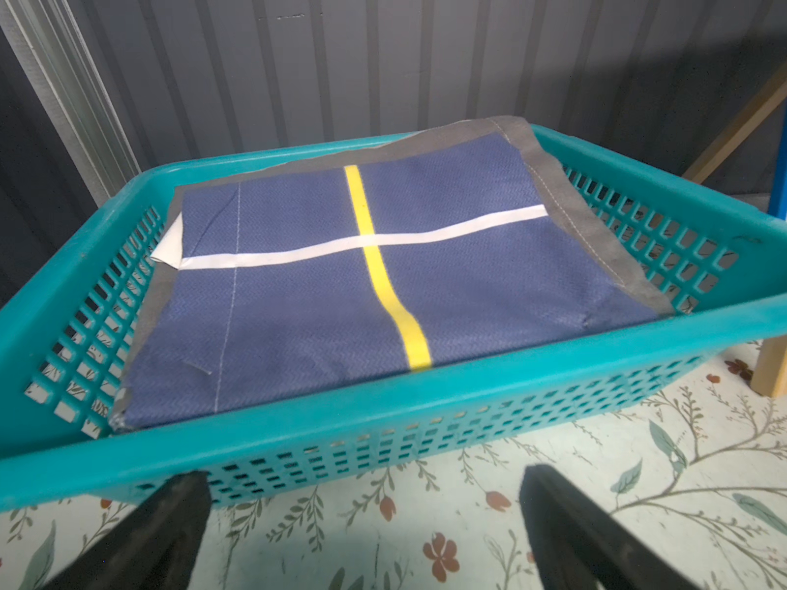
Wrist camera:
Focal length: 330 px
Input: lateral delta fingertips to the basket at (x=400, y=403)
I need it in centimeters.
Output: 1.2 right
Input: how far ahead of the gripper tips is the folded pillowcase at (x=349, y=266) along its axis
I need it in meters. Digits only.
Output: 0.100
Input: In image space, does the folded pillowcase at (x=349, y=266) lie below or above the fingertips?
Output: above
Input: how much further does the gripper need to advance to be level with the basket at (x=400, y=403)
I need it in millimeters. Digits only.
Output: 15
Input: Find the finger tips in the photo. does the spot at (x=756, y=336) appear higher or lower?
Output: higher
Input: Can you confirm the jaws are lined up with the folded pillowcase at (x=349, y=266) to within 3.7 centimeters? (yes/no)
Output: yes
